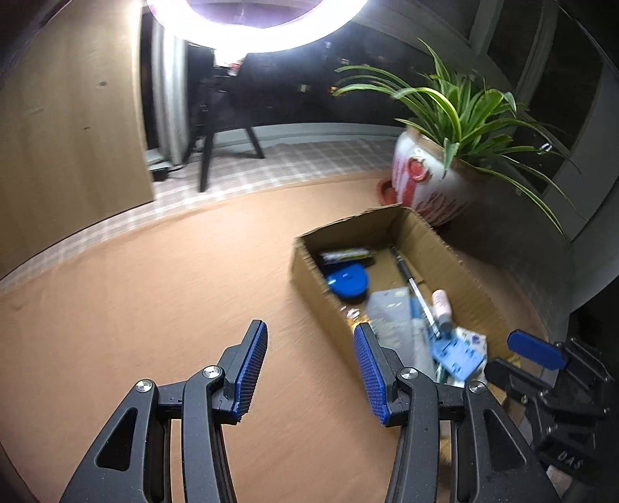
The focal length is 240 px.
Query: Is the point at <459, 336> more than 400 mm from where the picture was taken? (yes/no)
Result: no
Query: The point at <258, 401> from the point at <459, 336>, distance? No need to be exact. Reply in plain English.
Result: distance from the point at <258, 401> to the point at <459, 336> is roughly 220 mm
Query: Compute the depth of the point at <485, 138> in camera coordinates. No need to be exact. Reply in plain English.
Result: In this image, the depth of the point at <485, 138> is roughly 229 mm.
Query: how far away is the point at <258, 401> from the camera in this shot
No need to be exact. Reply in plain English.
Result: The point at <258, 401> appears at a camera distance of 188 mm.
